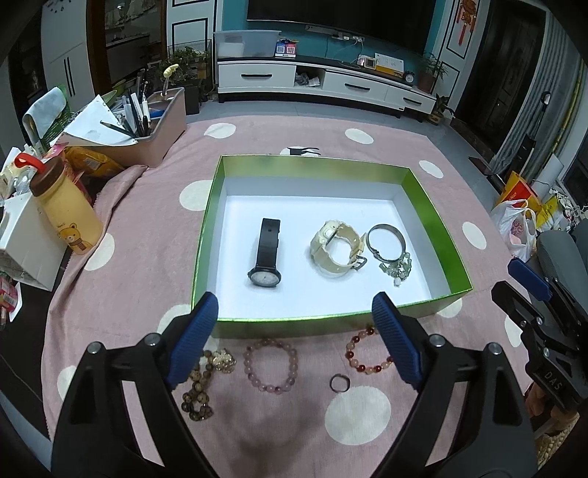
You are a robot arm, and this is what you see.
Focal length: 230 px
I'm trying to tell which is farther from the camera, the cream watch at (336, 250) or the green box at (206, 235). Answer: the cream watch
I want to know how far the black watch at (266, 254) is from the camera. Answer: 21.6 centimeters
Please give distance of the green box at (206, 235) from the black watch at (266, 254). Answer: 6.0 centimeters
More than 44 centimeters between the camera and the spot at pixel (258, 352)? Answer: no
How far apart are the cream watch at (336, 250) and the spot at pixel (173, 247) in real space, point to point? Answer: 20.9 centimeters
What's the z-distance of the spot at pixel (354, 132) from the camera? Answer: 50.3 centimeters
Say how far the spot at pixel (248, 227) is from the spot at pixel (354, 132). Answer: 38.2 centimeters
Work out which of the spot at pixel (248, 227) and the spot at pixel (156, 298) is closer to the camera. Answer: the spot at pixel (156, 298)
